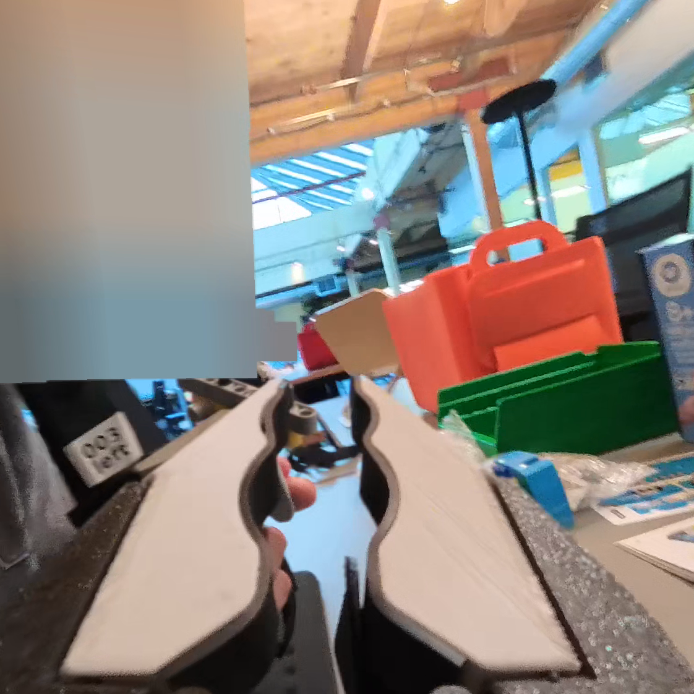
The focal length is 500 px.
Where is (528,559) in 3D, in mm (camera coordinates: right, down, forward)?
(28, 34, 74)

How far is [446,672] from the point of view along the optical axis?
5.9 centimetres

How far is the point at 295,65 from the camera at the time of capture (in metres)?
5.14

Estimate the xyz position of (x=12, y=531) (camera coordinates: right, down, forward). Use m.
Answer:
(-0.178, 0.100, 0.245)

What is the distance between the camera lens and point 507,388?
2.613 ft

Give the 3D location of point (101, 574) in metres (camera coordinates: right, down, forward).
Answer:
(-0.037, 0.035, 0.069)

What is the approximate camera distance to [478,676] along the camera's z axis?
5.7 cm

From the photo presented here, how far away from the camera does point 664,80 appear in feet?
17.47

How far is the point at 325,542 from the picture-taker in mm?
536

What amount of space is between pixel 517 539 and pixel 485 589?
0.01 m

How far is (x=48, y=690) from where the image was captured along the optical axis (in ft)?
0.17

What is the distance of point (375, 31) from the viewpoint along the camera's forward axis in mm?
4552

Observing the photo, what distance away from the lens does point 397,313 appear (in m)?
1.10
